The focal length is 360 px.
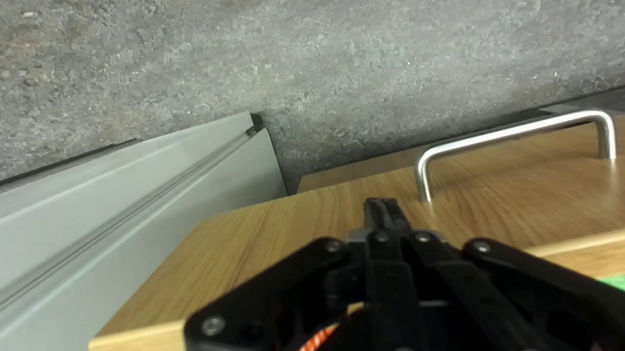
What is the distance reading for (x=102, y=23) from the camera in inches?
37.11

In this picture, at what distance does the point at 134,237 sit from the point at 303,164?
0.692m

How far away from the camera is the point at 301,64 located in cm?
92.3

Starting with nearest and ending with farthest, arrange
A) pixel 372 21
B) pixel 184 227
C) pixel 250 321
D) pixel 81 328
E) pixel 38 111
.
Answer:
pixel 250 321 → pixel 81 328 → pixel 184 227 → pixel 372 21 → pixel 38 111

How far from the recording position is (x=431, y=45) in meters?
0.884

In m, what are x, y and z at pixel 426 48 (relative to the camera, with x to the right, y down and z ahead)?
(0.277, -0.316, 0.887)

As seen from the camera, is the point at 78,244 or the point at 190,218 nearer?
the point at 78,244

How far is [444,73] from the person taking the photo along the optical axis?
2.953ft

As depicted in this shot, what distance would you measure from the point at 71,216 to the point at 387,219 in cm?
24.5

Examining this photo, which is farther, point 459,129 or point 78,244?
point 459,129

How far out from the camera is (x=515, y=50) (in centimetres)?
87.2

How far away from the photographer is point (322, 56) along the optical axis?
0.914 metres

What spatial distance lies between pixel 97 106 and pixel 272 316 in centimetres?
111.3

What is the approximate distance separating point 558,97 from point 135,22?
3.595 ft

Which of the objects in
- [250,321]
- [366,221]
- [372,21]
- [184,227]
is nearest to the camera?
[250,321]

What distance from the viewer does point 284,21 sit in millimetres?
899

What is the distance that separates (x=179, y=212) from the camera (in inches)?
15.96

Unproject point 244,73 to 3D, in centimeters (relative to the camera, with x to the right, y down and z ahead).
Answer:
(-18.3, -27.1, 94.3)

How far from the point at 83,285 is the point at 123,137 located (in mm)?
870

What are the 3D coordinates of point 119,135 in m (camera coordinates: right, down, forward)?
(-0.552, -0.115, 1.021)

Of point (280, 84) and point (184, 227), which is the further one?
point (280, 84)

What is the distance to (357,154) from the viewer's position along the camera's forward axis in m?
0.976

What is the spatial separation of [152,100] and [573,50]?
3.539 ft
